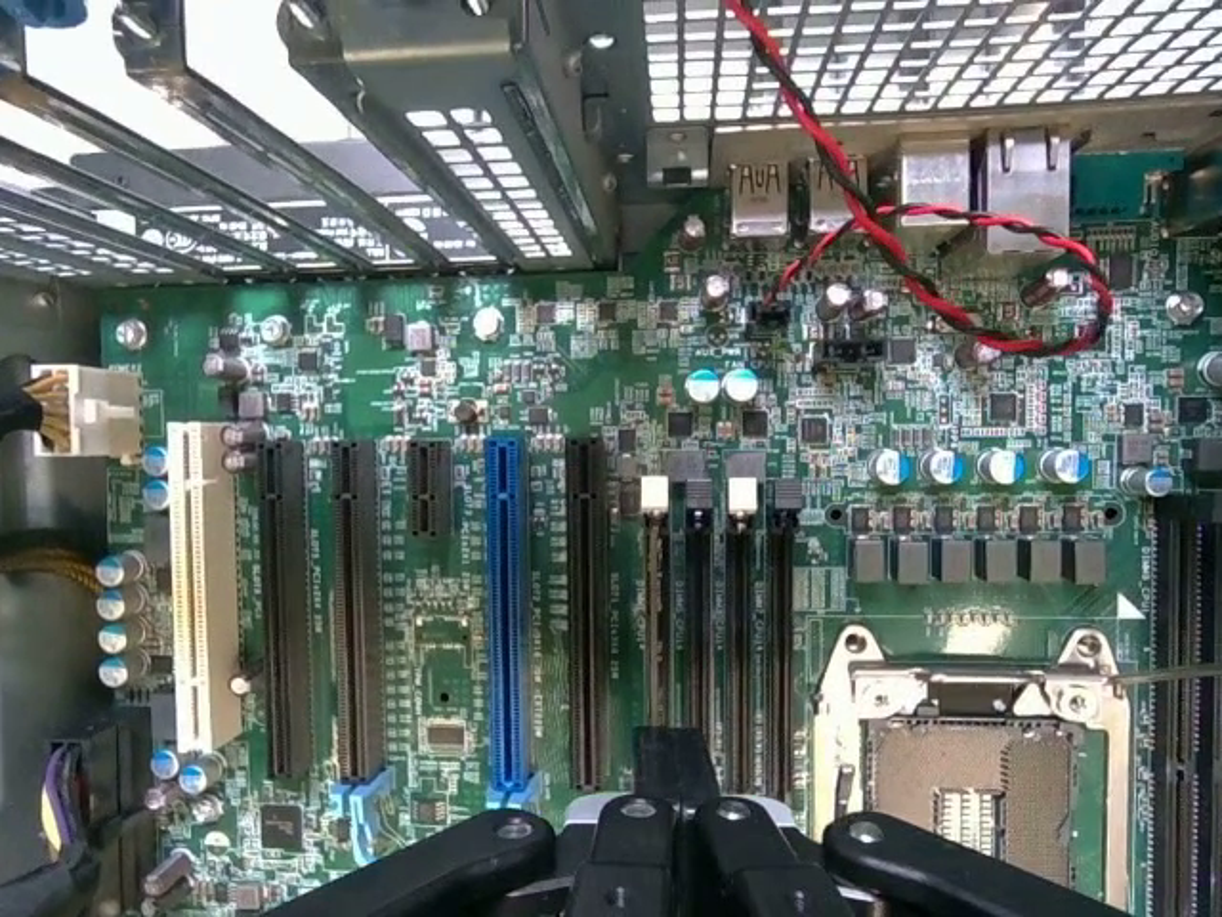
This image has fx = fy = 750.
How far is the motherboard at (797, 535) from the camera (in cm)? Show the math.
True size ≈ 27.8 cm
Edges: (109, 539), (1178, 534)
Size in pixels = √((1178 - 109)² + (539 - 534)²) = 1069 px
Distance from the camera = focal length · true size / size in pixels = 750 · 27.8 / 1069 = 19.5 cm
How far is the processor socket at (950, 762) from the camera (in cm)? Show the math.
True size ≈ 7.8 cm
Edges: (813, 759), (1129, 768)
Size in pixels = √((1129 - 813)² + (768 - 759)²) = 316 px
Distance from the camera = focal length · true size / size in pixels = 750 · 7.8 / 316 = 18.5 cm
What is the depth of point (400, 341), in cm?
19.8
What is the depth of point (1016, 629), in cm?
18.7
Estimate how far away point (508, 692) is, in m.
0.19
